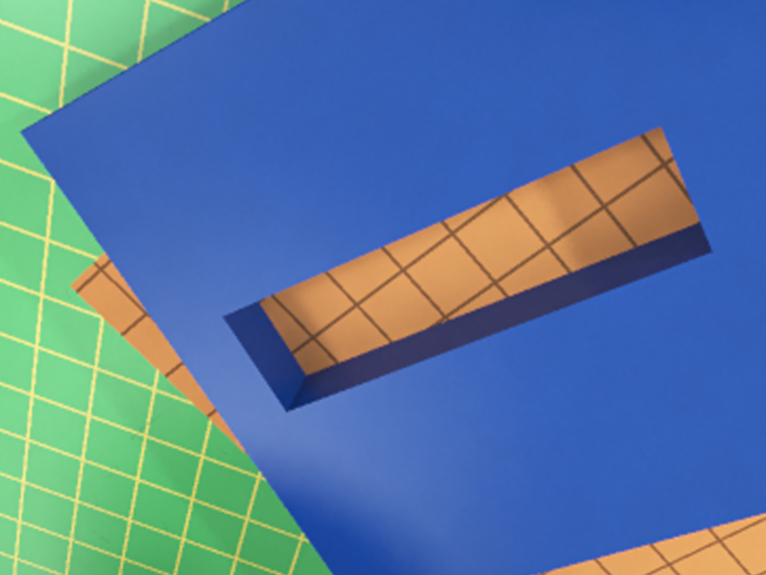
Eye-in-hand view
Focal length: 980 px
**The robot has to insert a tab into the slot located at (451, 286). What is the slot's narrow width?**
~4.0 cm

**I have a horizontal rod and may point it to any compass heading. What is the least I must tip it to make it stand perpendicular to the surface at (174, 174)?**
~90 deg

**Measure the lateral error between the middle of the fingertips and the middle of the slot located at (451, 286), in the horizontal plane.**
~5.6 cm

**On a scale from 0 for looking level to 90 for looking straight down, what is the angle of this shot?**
~61 deg

